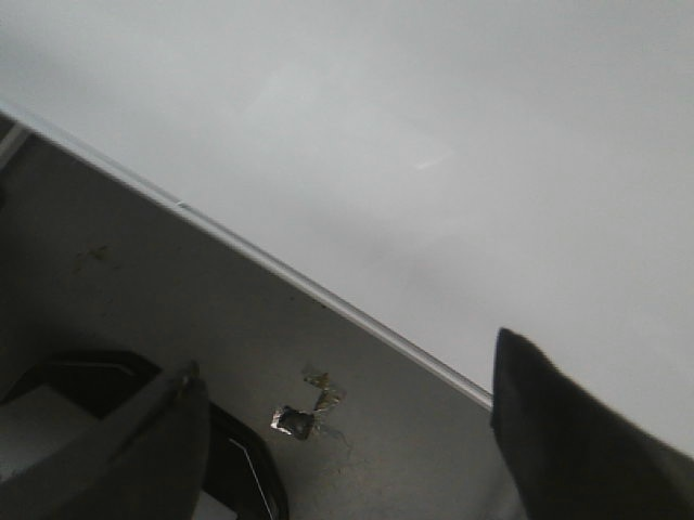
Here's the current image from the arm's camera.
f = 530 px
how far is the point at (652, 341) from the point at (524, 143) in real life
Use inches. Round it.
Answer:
6 in
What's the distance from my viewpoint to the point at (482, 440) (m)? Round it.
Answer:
1.07 m
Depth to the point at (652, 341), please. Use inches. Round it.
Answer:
12 in
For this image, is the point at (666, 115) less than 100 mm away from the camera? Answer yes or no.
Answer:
No
